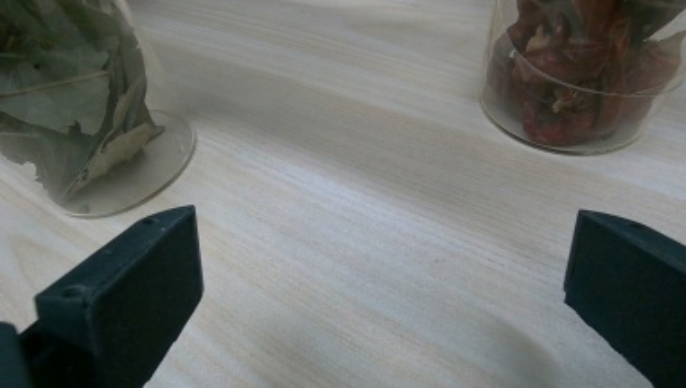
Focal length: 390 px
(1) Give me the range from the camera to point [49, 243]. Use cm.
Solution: 14.5 cm
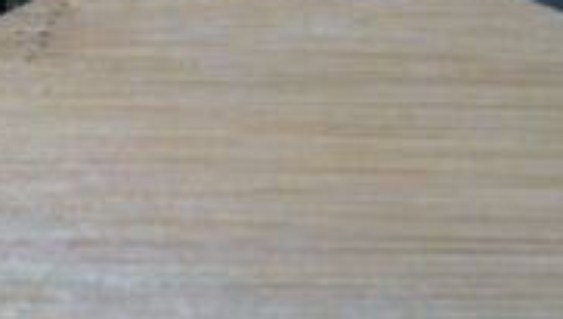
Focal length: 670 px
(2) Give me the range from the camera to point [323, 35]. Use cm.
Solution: 8.9 cm
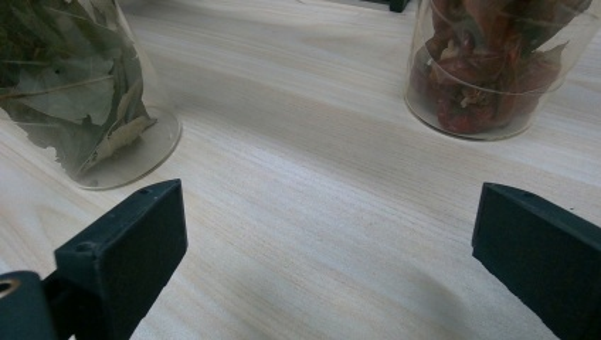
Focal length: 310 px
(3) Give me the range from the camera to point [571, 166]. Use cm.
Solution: 13.1 cm
